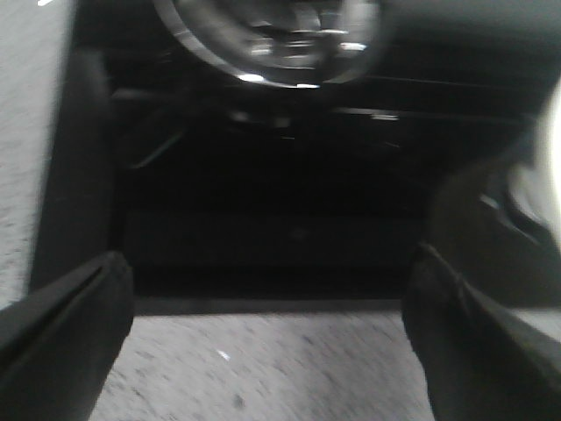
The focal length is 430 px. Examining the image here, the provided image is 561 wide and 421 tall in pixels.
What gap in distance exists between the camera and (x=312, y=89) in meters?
0.311

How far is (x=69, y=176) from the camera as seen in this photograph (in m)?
0.250

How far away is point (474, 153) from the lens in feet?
1.042

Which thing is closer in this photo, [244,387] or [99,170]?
[244,387]

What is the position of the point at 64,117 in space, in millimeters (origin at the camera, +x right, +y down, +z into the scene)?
(-131, -45, 265)

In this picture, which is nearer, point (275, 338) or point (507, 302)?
point (275, 338)

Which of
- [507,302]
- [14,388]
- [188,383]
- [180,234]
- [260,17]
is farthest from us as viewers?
[260,17]

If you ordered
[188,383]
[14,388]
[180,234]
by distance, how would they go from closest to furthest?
1. [14,388]
2. [188,383]
3. [180,234]

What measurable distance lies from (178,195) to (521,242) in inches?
9.01

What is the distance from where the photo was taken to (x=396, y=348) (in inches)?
9.96

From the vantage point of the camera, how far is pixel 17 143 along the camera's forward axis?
0.836 feet

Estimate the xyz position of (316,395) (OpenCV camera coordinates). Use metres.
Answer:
(0.019, 0.108, 0.233)

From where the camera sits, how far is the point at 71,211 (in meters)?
0.242

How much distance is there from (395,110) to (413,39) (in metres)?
0.074

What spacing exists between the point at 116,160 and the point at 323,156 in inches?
5.17

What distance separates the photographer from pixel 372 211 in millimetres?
281

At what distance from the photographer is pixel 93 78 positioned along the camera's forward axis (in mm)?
280

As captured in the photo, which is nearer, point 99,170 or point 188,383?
point 188,383

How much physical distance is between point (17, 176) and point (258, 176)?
0.451 ft

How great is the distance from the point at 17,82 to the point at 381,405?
28.8 centimetres

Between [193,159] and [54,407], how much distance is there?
0.207 metres

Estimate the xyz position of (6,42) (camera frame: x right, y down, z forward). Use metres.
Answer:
(-0.177, -0.097, 0.281)

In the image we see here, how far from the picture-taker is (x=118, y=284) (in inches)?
3.66
